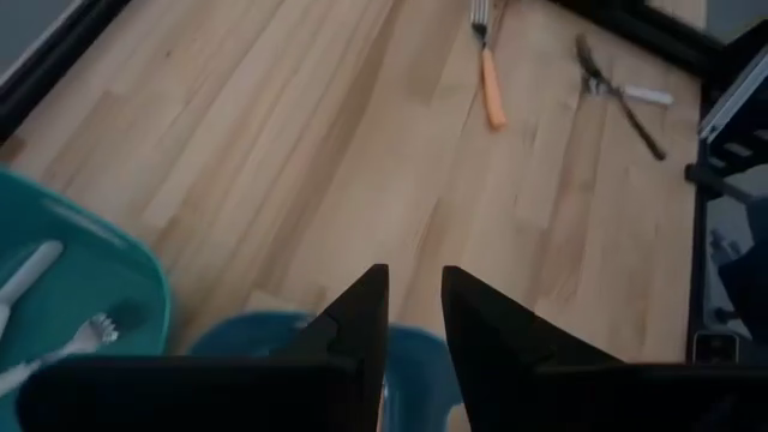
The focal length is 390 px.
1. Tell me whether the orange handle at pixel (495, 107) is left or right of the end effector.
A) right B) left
A
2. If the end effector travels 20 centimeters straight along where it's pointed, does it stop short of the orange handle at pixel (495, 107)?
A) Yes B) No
A
